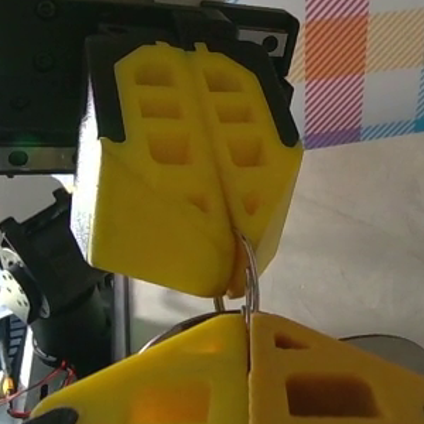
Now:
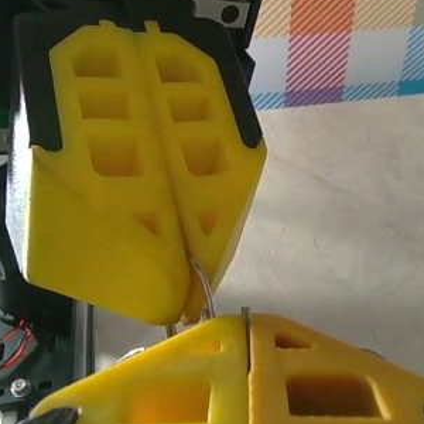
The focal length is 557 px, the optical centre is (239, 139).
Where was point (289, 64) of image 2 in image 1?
[306, 108]
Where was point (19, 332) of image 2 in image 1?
[61, 373]
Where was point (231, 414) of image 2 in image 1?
on the gripper
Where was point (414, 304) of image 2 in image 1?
out of view
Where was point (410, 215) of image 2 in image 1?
out of view
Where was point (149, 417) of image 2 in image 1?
on the gripper
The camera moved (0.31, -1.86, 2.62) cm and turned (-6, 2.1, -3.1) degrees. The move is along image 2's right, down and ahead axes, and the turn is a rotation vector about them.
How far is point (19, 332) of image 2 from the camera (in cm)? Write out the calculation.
In image 1: (61, 373)
Lens distortion: small
Without the rotation = (61, 373) rotated by (6, -2.1, 3.1) degrees = (35, 299)
Parallax in y = 299 - 332 = -33 px
Pixels from centre = 299 - 139 = 160 px
Depth = (focal length * move down - pixels from centre * move ahead) / parallax = (557 * (-1.86) - 160 * 2.62) / (-33) = (-1036.02 - 419.2) / (-33) = -1455.22 / (-33) = 44.1 cm
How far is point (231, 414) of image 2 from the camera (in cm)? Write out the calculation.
In image 1: it moves with the camera, so can't triangulate
Depth by eye ~ 6.3 cm
